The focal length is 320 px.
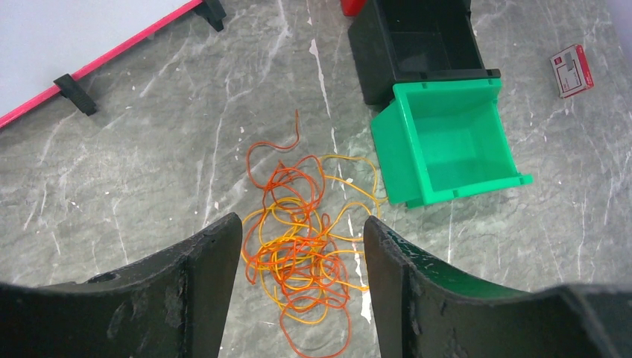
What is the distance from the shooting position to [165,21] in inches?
11.80

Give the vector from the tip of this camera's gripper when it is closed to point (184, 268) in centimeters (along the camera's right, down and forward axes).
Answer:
(-2.8, 0.6, -6.5)

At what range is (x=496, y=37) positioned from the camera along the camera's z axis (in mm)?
485

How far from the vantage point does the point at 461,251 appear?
1.273 ft

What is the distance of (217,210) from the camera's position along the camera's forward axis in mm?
313

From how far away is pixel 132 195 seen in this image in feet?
0.961

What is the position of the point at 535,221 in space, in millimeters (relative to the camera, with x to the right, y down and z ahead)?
(300, 56, 434)

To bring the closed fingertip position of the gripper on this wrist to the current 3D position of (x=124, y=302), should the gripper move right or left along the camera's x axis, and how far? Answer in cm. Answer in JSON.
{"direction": "left", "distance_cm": 2.8}

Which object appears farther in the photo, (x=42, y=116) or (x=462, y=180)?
(x=462, y=180)

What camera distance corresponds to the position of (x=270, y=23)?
0.372 m

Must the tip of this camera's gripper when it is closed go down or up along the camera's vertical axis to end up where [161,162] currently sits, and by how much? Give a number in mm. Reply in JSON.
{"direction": "up", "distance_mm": 35}

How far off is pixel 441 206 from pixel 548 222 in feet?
0.580

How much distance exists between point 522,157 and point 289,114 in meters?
0.336

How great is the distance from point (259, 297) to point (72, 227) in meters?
0.175

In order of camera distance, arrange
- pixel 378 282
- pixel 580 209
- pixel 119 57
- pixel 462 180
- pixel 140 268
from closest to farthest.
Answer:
pixel 140 268 < pixel 378 282 < pixel 119 57 < pixel 462 180 < pixel 580 209

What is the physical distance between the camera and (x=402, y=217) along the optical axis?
0.372 m

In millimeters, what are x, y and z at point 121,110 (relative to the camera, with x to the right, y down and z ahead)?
(-184, -67, 304)

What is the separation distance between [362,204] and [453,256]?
13.1cm

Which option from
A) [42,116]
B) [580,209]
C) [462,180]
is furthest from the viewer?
[580,209]

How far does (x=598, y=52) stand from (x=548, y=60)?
13.0 centimetres

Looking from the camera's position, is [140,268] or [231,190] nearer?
[140,268]

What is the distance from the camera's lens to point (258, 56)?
1.178ft

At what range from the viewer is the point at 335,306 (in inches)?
12.87

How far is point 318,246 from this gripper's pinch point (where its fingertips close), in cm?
19.1

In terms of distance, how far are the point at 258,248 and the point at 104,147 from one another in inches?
6.71

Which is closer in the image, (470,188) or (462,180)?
(470,188)

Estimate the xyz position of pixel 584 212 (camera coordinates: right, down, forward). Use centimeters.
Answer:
(39.6, 4.6, 46.7)
